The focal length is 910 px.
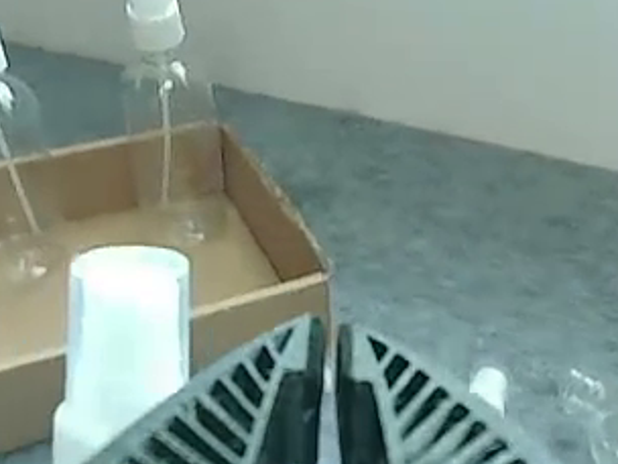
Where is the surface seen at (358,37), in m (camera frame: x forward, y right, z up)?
(0.538, 0.029, 0.115)

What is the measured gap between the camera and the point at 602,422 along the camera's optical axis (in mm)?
348

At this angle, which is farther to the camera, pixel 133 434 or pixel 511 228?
pixel 511 228

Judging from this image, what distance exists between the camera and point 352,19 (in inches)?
20.96

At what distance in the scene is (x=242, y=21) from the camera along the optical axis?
57.3 cm

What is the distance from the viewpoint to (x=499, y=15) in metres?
0.485

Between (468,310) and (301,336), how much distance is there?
0.940ft

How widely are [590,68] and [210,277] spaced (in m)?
0.228

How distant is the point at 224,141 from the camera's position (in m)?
0.480

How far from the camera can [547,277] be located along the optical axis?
1.387ft

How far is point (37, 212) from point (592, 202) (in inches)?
10.86

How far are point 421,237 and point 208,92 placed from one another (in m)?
0.126

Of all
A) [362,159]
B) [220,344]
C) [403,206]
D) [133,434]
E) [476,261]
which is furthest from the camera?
[362,159]

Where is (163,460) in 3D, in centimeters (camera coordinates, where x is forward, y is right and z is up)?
(10.3, -1.5, -2.4)

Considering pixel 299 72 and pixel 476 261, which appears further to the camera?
pixel 299 72

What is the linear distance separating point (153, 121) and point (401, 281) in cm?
13.4

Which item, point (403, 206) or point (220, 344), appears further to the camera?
point (403, 206)

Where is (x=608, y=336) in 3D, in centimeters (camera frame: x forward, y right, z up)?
(38.7, 12.8, -4.5)

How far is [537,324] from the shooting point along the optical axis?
1.298ft

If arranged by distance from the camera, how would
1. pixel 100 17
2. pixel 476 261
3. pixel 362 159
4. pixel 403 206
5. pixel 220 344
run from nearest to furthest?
pixel 220 344
pixel 476 261
pixel 403 206
pixel 362 159
pixel 100 17

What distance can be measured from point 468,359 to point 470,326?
0.83 inches

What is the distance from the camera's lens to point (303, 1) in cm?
54.3

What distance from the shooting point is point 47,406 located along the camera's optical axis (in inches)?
13.54
